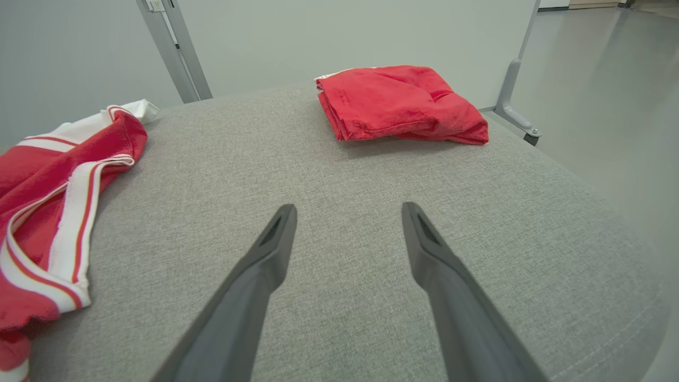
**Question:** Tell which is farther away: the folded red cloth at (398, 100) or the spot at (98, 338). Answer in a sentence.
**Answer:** The folded red cloth at (398, 100) is deeper.

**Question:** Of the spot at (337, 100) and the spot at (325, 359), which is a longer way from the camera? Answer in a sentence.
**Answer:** That's the spot at (337, 100).

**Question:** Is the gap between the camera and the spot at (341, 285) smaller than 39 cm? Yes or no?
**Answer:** yes

